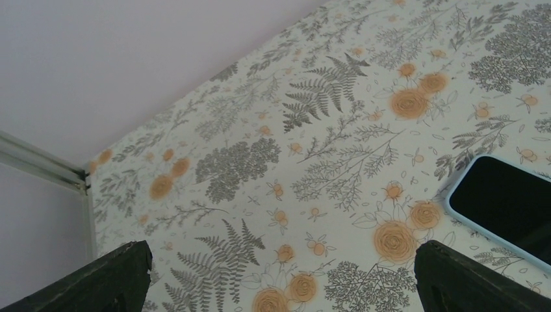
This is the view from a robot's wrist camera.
Operator: Left of the end effector or right of it, where's the phone case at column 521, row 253?
Robot: right
Operator: How much further along its pointing direction must the tool tip go to reach the level of the phone case?
Robot: around 11.2 centimeters
